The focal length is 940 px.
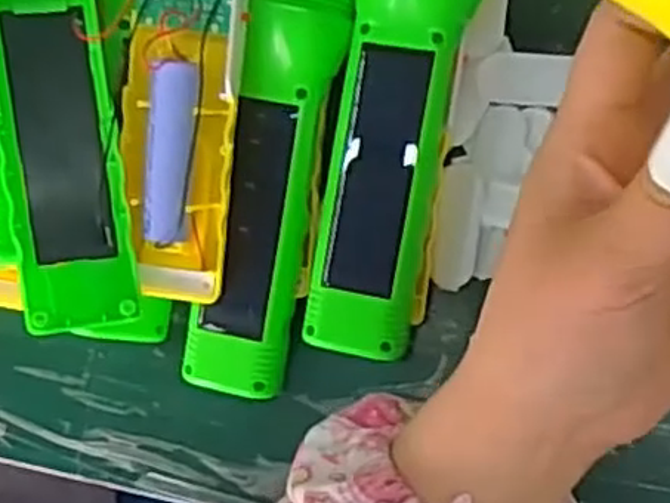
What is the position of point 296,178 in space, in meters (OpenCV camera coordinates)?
(-0.015, -0.028, 0.367)

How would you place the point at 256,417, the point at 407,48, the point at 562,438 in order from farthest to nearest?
the point at 256,417
the point at 407,48
the point at 562,438

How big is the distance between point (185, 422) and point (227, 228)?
0.09m

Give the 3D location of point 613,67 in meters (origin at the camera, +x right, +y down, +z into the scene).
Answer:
(0.076, -0.050, 0.263)

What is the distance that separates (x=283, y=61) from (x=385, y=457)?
0.15 metres

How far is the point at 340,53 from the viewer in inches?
14.38

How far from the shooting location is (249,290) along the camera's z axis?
0.38 metres

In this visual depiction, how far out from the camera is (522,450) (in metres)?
0.27

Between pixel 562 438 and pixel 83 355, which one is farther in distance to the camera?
pixel 83 355

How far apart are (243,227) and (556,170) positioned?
15.3cm

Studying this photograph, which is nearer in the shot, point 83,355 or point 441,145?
point 441,145

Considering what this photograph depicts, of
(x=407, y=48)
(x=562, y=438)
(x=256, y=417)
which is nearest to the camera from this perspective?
(x=562, y=438)

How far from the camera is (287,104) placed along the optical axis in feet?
1.19

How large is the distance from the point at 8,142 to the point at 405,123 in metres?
0.14

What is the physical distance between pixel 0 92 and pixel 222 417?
0.15 metres

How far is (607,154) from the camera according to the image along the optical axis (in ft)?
0.85

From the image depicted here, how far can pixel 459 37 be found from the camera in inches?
14.24

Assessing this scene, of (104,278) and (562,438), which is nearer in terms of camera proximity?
(562,438)

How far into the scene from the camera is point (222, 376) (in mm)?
375

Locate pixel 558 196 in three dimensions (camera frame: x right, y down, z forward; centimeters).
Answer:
(6.1, -1.5, 25.8)

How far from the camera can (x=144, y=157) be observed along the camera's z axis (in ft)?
1.14

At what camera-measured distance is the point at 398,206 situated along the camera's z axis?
13.91 inches

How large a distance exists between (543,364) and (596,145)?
6.2 centimetres
